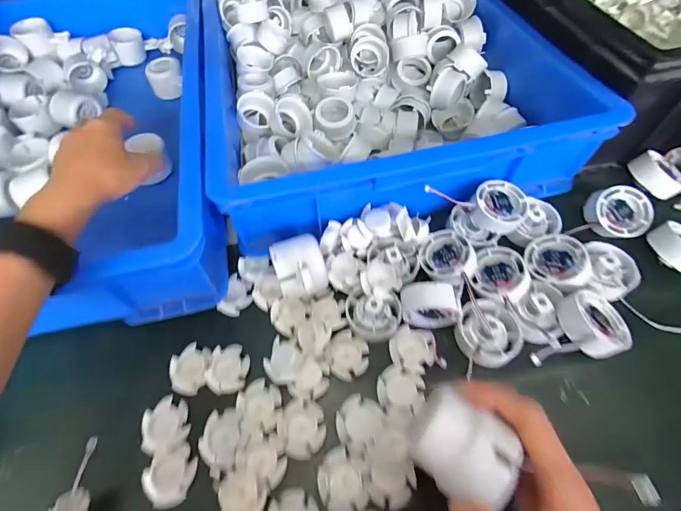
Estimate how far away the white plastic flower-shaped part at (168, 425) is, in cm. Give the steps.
Edges: (165, 396), (165, 451)
Actual size ≈ 4.9 cm
Size in pixels = 451 − 396 = 55 px
Focal length ≈ 370 px
Distance from the camera = focal length × actual size / size in pixels = 370 × 4.9 / 55 = 33.0 cm
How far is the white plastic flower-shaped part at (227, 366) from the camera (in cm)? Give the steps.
Edges: (229, 345), (229, 394)
Actual size ≈ 4.8 cm
Size in pixels = 394 − 345 = 49 px
Distance from the camera = focal length × actual size / size in pixels = 370 × 4.8 / 49 = 36.2 cm
